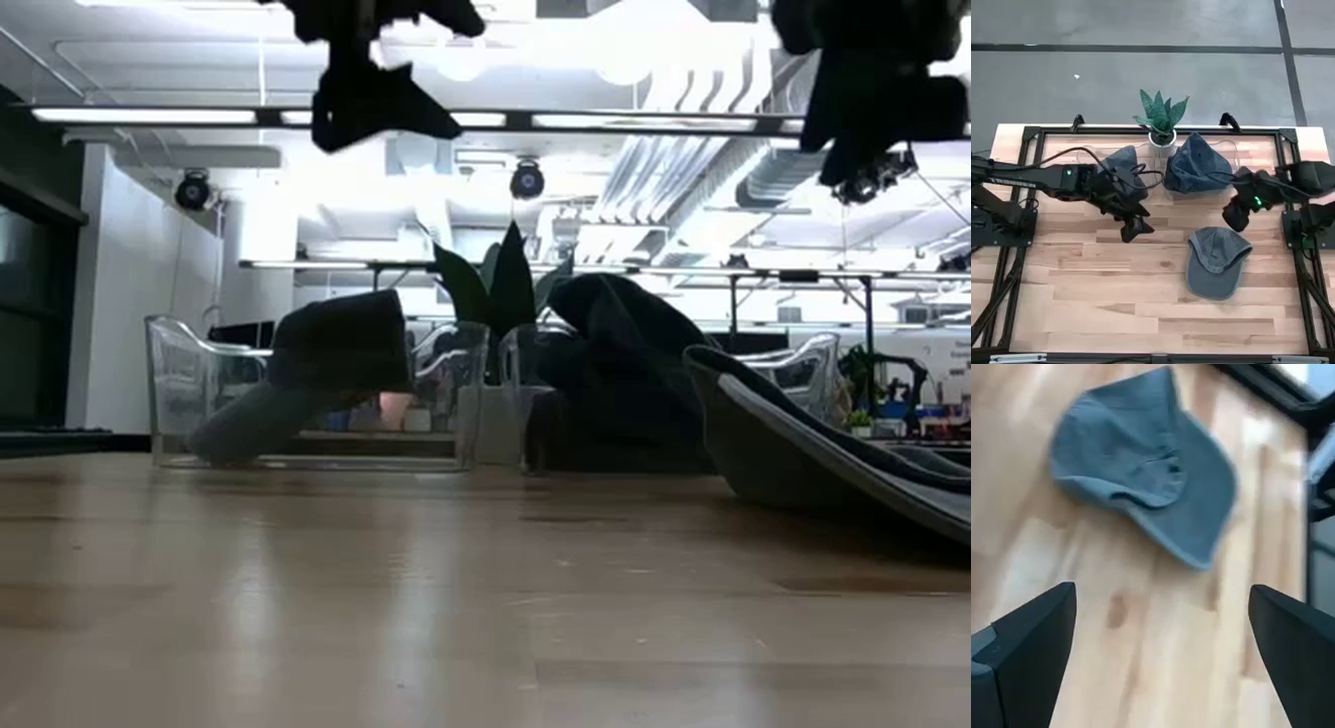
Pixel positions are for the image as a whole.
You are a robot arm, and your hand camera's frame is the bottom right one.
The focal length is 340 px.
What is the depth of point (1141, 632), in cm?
33.6
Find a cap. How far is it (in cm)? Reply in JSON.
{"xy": [1147, 461], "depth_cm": 39.0}
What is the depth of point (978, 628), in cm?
27.1
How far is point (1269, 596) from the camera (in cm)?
9.5
